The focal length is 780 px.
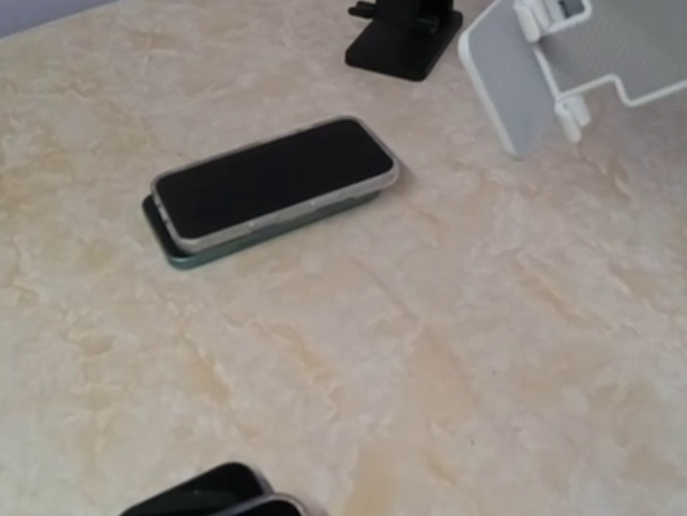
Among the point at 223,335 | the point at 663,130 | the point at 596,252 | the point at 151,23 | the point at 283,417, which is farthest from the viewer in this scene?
the point at 151,23

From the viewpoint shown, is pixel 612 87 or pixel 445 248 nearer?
pixel 445 248

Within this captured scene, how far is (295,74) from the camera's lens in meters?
0.615

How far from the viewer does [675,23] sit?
12.52 inches

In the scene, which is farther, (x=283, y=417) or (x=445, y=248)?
(x=445, y=248)

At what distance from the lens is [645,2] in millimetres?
316

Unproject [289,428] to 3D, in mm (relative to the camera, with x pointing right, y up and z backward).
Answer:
(-27, -85, -388)

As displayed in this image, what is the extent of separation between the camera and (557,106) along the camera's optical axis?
35.4cm

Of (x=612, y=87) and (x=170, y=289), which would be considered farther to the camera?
(x=612, y=87)

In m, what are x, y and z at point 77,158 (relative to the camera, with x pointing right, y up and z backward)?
(-0.191, 0.071, -0.540)

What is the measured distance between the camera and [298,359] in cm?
41.7

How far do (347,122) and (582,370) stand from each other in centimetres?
23.0

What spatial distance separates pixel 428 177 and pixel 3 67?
38.1cm

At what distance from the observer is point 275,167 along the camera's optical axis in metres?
0.498

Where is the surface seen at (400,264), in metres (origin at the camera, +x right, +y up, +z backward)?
(0.034, -0.004, -0.467)

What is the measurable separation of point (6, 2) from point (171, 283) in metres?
0.415

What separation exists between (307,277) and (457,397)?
0.386 ft

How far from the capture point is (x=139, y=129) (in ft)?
1.846

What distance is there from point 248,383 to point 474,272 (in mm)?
151

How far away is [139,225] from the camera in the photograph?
49.1cm

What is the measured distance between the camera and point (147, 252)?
1.554 ft

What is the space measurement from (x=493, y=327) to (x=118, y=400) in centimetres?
20.8

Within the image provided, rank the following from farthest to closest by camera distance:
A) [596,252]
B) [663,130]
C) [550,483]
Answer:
1. [663,130]
2. [596,252]
3. [550,483]
